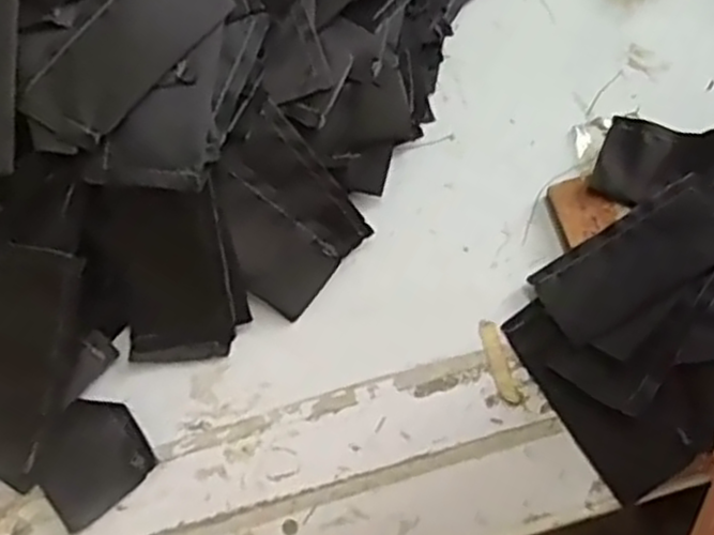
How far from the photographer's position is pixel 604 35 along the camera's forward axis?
51.9 centimetres

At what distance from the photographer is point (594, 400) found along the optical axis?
402mm

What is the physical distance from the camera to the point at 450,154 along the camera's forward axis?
1.630ft

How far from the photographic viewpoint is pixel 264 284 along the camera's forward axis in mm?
461

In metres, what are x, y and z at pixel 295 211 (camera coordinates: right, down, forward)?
(-0.033, -0.033, 0.460)

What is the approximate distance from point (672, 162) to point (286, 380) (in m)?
0.26

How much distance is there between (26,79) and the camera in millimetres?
410

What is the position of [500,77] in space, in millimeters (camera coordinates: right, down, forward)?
(97, -128, 517)

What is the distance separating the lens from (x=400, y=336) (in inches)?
17.90

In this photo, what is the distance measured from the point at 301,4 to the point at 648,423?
303 mm

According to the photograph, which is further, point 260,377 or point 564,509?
point 260,377

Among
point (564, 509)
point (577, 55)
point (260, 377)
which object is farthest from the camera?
point (577, 55)

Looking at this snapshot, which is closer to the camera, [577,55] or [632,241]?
[632,241]

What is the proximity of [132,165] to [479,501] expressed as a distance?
24.4 centimetres

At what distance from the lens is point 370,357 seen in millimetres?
452

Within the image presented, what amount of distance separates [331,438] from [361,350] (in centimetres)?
5.1

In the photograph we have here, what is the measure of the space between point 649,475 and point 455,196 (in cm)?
19.5

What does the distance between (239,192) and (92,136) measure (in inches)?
3.28

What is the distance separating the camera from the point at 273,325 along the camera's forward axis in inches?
18.29

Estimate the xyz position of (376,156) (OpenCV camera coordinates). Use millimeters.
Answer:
(13, -68, 480)

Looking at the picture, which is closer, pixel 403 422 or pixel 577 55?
pixel 403 422

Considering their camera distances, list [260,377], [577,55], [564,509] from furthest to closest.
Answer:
[577,55] > [260,377] > [564,509]

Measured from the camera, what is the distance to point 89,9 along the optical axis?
42.1cm
